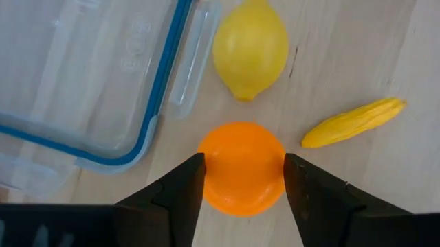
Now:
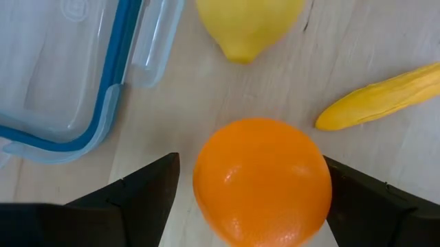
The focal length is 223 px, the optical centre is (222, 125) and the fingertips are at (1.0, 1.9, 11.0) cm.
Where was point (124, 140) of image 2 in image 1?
[157, 158]
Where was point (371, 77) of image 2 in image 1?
[341, 108]
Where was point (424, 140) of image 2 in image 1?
[385, 155]
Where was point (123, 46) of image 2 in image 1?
[161, 90]
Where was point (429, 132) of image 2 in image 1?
[388, 148]
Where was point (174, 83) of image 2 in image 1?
[198, 116]
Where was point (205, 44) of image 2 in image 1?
[220, 89]
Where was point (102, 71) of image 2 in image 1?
[146, 106]
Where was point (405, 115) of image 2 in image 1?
[368, 136]
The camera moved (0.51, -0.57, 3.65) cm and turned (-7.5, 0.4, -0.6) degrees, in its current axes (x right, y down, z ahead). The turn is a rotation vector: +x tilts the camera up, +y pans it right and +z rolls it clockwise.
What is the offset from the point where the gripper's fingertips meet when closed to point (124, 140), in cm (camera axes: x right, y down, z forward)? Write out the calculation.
In image 1: (157, 158)
Lens distortion: small
Corrected for the turn = (157, 158) rotated by (7.5, -0.4, 0.6) degrees = (156, 128)
Shift in x = 156 - 124 = 32 px
Pixels from centre = 156 - 222 = -66 px
Depth = (focal length * move right - pixels from centre * move ahead) / shift = (223 * 0.51 - (-66) * 3.65) / 32 = (113.73 - (-240.9)) / 32 = 354.63 / 32 = 11.1 cm
Right of the camera = (x - centre x) * depth / focal length = (124 - 222) * 11.1 / 223 = -4.9 cm
Down from the camera = (y - centre y) * depth / focal length = (140 - 125) * 11.1 / 223 = 0.7 cm
Offset = (right, down, depth) - fingertips = (-4.9, 0.7, 11.1) - (1.0, 1.9, 11.0) = (-5.9, -1.2, 0.1) cm
Between the fingers? no
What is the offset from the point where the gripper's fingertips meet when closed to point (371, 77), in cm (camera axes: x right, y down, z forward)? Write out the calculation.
In image 1: (341, 108)
Lens distortion: small
Corrected for the turn = (341, 108) rotated by (7.5, -0.4, 0.6) degrees = (342, 80)
Shift in x = 342 - 371 = -29 px
Pixels from centre = 342 - 222 = 120 px
Depth = (focal length * move right - pixels from centre * move ahead) / shift = (223 * 0.51 - 120 * 3.65) / (-29) = (113.73 - 438) / (-29) = -324.27 / (-29) = 11.2 cm
Right of the camera = (x - centre x) * depth / focal length = (371 - 222) * 11.2 / 223 = 7.5 cm
Down from the camera = (y - centre y) * depth / focal length = (77 - 125) * 11.2 / 223 = -2.4 cm
Offset = (right, down, depth) - fingertips = (7.5, -2.4, 11.2) - (1.0, 1.9, 11.0) = (6.5, -4.3, 0.2) cm
Between the fingers? no
